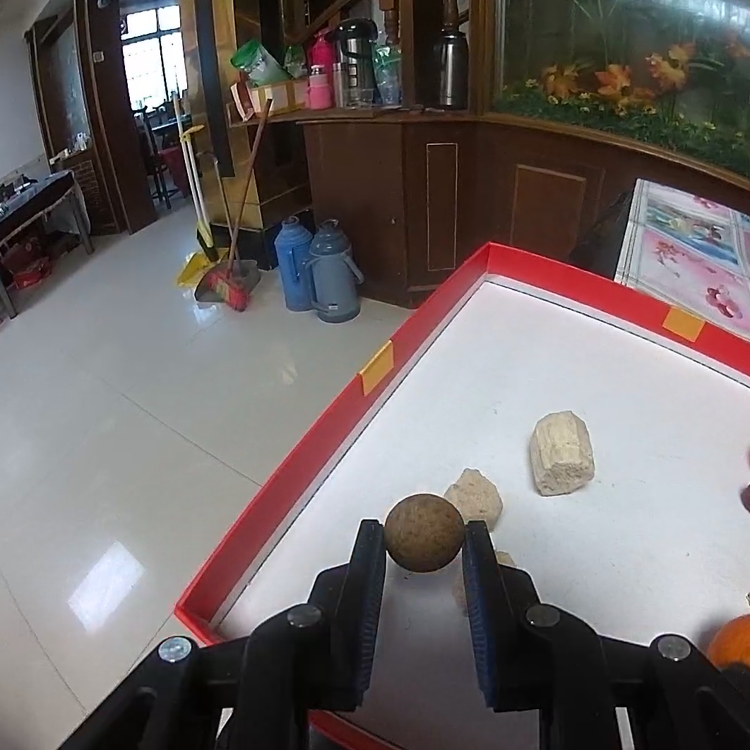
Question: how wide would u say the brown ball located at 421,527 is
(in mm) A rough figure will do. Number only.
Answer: 22

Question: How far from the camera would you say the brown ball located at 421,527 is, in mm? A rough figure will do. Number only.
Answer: 117

